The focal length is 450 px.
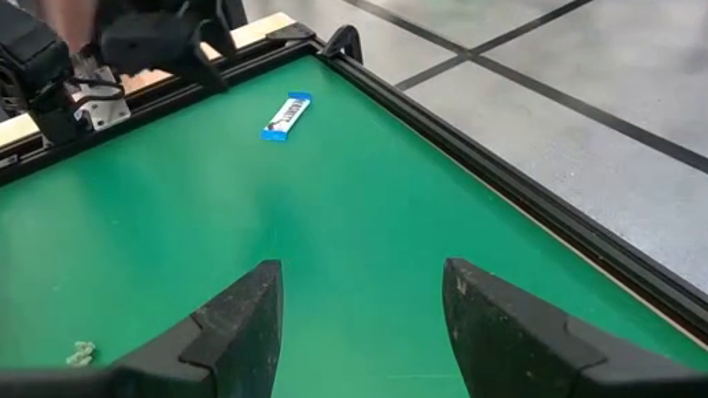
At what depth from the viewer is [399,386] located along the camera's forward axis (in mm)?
312

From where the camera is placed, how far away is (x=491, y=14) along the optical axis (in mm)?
2521

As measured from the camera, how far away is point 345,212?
0.435 m

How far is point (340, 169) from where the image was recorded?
0.480 metres

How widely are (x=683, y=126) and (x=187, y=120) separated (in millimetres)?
1812

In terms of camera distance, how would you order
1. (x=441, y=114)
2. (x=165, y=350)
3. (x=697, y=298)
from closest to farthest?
(x=165, y=350), (x=697, y=298), (x=441, y=114)

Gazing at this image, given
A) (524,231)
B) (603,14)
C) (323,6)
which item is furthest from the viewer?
(323,6)

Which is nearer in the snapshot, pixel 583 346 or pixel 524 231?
pixel 583 346

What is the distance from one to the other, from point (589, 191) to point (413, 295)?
4.552 feet

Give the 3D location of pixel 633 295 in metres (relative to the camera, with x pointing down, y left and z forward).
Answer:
(0.072, -0.205, 0.342)

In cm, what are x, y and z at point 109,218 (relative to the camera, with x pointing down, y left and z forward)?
(2.2, 26.9, 46.8)

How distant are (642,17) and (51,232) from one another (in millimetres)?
2689

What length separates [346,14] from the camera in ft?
9.126

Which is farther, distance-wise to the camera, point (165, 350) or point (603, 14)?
point (603, 14)

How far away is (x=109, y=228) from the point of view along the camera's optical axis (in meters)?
0.457

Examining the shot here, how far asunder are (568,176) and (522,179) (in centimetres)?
131.7

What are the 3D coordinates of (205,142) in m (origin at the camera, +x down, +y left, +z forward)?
(-0.071, 0.187, 0.546)

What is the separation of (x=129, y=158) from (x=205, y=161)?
109 millimetres

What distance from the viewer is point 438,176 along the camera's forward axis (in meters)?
0.456

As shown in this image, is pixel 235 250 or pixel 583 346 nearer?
pixel 583 346

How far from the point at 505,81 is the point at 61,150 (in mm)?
1890

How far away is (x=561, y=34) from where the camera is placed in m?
2.280

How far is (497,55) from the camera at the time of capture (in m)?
2.214
